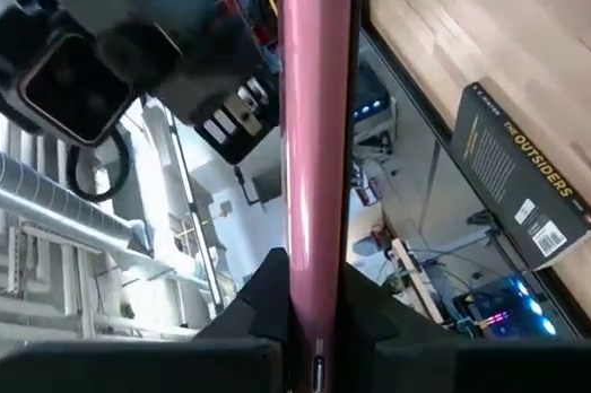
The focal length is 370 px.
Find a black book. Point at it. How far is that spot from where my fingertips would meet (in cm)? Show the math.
Where the fingertips would meet: pixel (305, 270), depth ≈ 11.0 cm
Black book: pixel (523, 169), depth ≈ 40.5 cm
Forward = object depth − fingertip depth = 40.5 − 11.0 = 29.5 cm
Right of the fingertips ≈ 27.2 cm
Down from the fingertips ≈ -6.0 cm
Distance = √(forward² + right² + down²) = √(29.5² + 27.2² + (-6.0)²) = 40.6 cm
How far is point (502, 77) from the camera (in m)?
0.39
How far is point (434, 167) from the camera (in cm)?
320.5
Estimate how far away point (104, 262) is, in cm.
358.7
